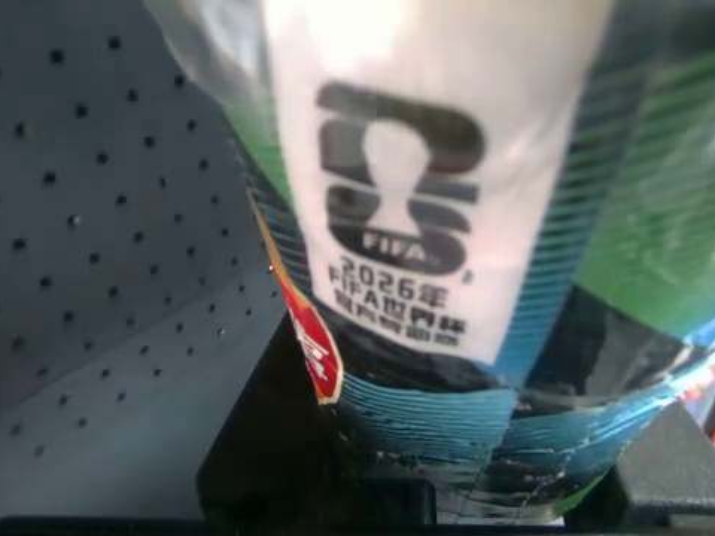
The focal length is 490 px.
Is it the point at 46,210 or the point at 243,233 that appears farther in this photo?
the point at 243,233

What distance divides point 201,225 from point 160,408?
0.128 meters

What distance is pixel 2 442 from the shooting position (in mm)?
271

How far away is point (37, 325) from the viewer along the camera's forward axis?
0.261 metres

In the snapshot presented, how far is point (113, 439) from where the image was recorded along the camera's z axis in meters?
0.316

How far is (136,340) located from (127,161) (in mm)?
112

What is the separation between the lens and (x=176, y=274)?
12.29 inches

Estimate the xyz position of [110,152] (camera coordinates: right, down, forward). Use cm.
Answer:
(-12.1, -5.7, 25.1)

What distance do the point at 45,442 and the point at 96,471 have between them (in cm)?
4.0

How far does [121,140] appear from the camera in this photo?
0.251m

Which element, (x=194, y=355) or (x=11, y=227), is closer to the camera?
(x=11, y=227)

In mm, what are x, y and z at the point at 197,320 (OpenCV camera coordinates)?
(-107, 36, 338)

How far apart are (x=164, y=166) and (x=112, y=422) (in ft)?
0.536

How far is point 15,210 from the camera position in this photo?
0.761 ft

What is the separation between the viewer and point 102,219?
0.263 meters

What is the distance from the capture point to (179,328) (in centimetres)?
33.2

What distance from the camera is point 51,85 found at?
0.220 m

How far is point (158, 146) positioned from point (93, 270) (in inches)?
2.94

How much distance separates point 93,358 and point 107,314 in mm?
27

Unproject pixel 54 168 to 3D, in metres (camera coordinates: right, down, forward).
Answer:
(-0.139, -0.046, 0.236)
